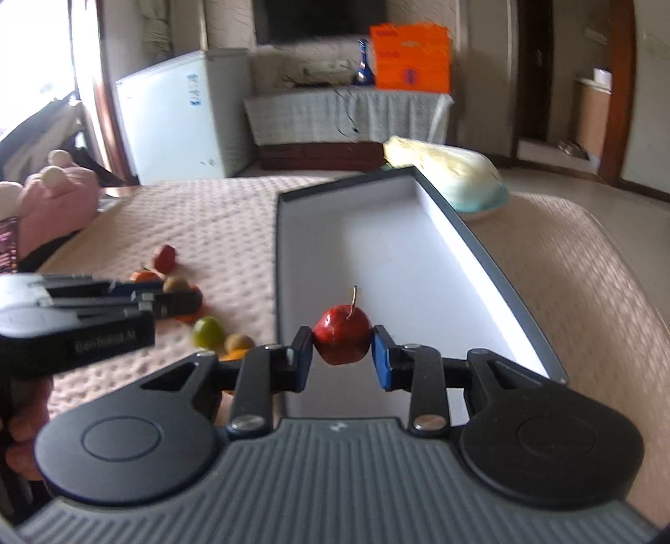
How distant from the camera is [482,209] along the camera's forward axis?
387 millimetres

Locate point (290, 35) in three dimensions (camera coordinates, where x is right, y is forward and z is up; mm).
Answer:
(-334, 1703, 1506)

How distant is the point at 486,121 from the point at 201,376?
2.188m

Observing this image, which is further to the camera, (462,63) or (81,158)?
(462,63)

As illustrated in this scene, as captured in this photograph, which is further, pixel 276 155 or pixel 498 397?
pixel 276 155

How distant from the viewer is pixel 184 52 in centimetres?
190.3

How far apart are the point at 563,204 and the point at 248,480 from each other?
58.3 cm

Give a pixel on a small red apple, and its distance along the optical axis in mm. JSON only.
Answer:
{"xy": [344, 339], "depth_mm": 130}

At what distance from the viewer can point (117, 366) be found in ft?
0.755

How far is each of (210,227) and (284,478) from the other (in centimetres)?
44.8

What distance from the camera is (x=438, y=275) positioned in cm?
27.9

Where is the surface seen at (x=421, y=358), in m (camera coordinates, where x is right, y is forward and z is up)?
(0.024, 0.087, -0.030)

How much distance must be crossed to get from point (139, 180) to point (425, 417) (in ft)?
8.629

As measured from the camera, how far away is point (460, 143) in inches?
75.18

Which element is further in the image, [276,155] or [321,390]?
[276,155]

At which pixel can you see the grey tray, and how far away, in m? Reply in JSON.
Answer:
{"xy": [394, 251], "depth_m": 0.312}

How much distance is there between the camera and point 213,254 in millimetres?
379

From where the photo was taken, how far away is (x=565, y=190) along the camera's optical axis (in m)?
1.703

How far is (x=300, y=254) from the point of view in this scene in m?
0.321
